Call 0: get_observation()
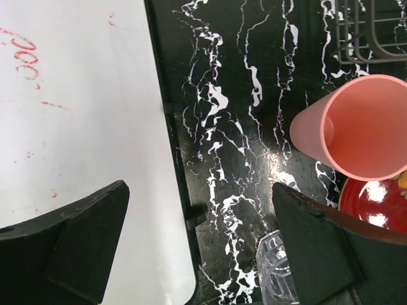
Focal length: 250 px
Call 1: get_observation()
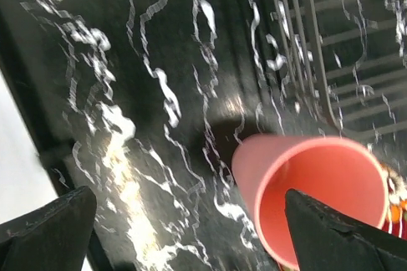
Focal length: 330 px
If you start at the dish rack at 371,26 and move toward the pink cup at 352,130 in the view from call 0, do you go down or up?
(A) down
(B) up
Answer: (A)
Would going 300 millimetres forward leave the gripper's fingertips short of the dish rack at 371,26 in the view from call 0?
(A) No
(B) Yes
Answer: (A)
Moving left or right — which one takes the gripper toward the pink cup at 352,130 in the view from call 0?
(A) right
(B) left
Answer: (A)
